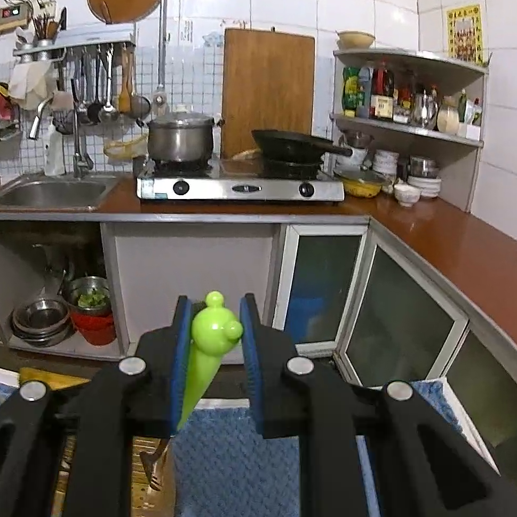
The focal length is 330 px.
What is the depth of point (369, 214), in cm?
106.0
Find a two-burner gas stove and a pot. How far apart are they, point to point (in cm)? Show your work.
Two-burner gas stove: pixel (253, 179), depth ~ 108.7 cm
Pot: pixel (179, 136), depth ~ 111.6 cm
Gap across the image ~ 29.6 cm
Depth gap = 111.6 - 108.7 = 2.9 cm
Distance = sqrt(gap across the image**2 + depth gap**2) = sqrt(29.6**2 + 2.9**2) = 29.7 cm
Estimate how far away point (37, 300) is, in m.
1.321
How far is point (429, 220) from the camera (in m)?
1.033
